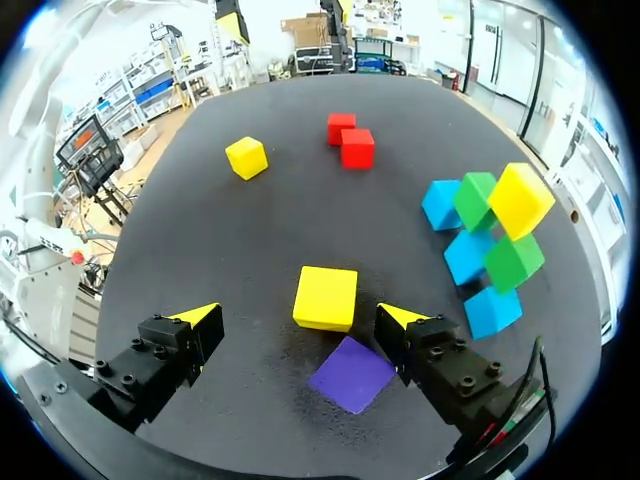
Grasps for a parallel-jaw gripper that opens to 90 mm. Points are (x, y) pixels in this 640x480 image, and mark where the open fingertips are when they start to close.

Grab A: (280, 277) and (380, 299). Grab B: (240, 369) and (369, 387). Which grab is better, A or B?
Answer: A

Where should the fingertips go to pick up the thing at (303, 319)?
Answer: [[284, 300], [369, 310]]

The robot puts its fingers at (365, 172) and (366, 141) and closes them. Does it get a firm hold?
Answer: Yes

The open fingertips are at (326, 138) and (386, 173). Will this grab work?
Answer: No

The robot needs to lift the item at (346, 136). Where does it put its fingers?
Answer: [[330, 154], [380, 155]]

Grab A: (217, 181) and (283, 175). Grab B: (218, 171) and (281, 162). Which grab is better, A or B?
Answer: B

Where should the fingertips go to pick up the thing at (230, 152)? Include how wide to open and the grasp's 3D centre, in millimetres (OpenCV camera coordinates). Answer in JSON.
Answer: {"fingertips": [[227, 177], [268, 152]], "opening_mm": 53, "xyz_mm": [-61, -74, 211]}

